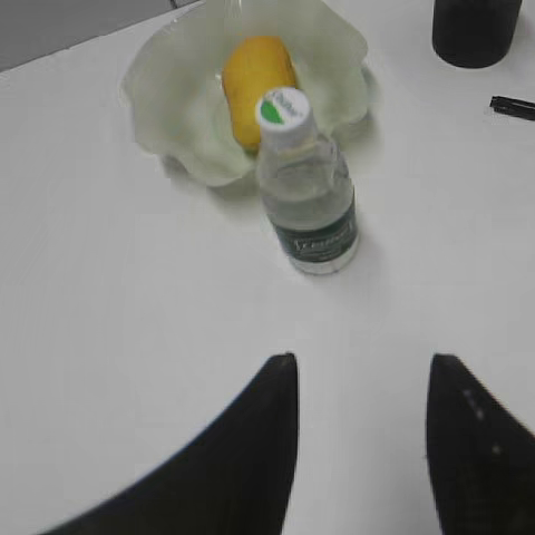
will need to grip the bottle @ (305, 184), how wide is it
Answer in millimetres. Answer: 57 millimetres
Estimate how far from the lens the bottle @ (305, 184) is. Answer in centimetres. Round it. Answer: 34 centimetres
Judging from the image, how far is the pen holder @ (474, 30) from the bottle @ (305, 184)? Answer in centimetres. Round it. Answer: 26 centimetres
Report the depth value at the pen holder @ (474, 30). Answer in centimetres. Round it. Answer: 49 centimetres
